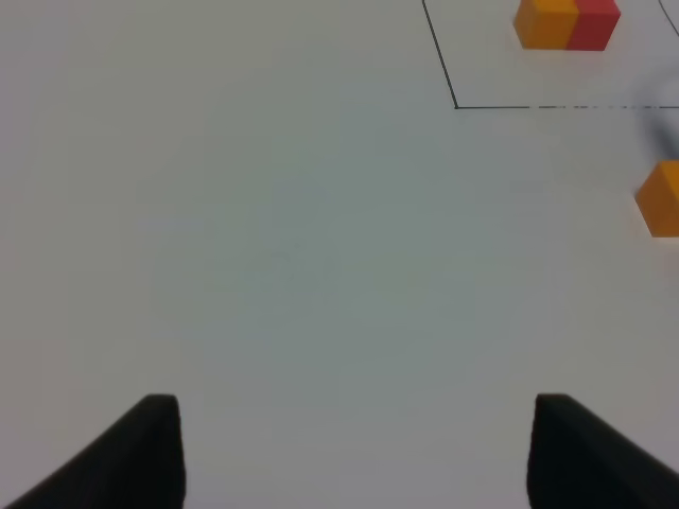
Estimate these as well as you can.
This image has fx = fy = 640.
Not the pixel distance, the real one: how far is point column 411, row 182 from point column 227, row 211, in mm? 114 mm
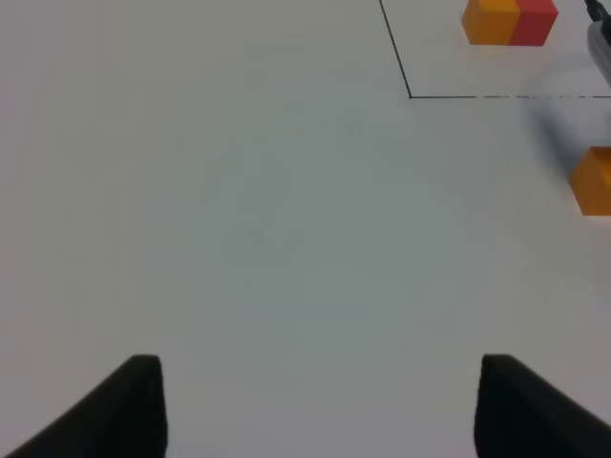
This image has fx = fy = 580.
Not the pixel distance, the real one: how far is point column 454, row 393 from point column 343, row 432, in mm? 63 mm
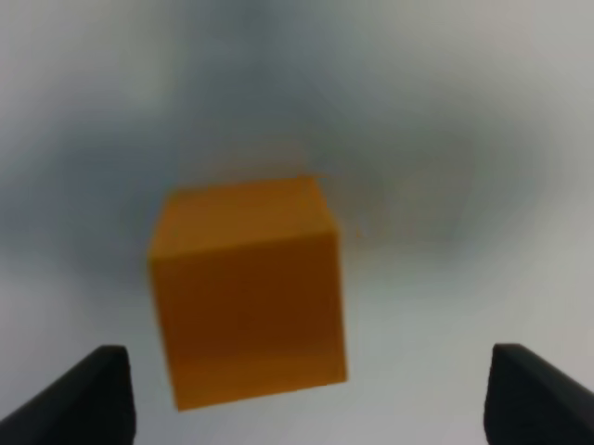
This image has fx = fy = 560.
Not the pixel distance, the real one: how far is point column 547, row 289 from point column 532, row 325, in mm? 14 mm
